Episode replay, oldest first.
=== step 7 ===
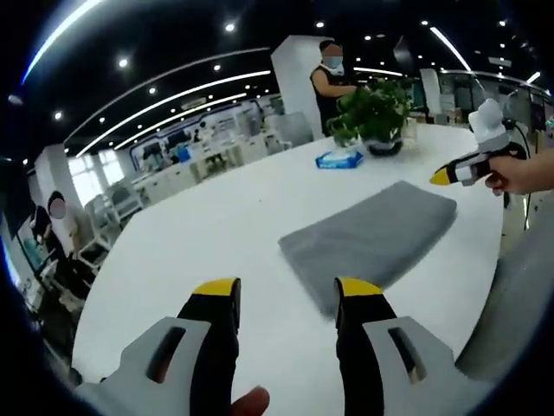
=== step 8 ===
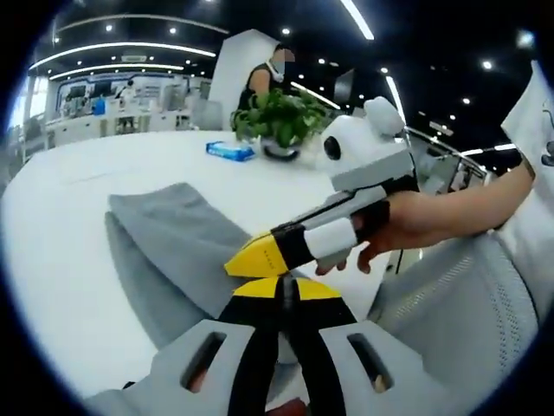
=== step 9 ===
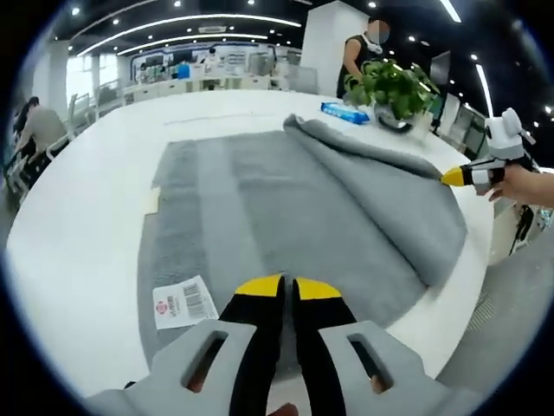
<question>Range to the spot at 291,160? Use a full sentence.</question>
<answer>From the lens, the spot at 291,160 is about 26.3 cm away.</answer>
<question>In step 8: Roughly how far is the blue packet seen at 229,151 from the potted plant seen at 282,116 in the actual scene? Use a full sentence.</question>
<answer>The distance separating the blue packet seen at 229,151 and the potted plant seen at 282,116 is roughly 23.7 cm.</answer>
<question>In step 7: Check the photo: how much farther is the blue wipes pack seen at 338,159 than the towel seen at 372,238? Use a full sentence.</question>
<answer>Taking the towel seen at 372,238 as the reference, the blue wipes pack seen at 338,159 is farther away by 36.3 cm.</answer>
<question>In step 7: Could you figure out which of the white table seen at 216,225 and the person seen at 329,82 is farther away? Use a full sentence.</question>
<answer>Out of the white table seen at 216,225 and the person seen at 329,82, the one further from the camera is the person.</answer>
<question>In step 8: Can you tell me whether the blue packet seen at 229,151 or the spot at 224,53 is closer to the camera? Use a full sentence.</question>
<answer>Of the blue packet seen at 229,151 and the spot at 224,53, the one in front from the camera's view is the blue packet seen at 229,151.</answer>
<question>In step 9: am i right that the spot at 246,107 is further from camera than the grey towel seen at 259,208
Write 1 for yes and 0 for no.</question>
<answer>1</answer>
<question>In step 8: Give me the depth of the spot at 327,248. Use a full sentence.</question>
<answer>Along the camera's viewing axis, the spot at 327,248 is 11.4 cm out.</answer>
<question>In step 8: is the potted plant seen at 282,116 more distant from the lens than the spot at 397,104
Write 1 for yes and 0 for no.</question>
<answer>0</answer>
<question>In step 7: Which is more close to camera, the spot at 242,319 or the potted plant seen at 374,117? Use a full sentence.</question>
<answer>From the camera's viewpoint, the closer of the spot at 242,319 and the potted plant seen at 374,117 is the spot at 242,319.</answer>
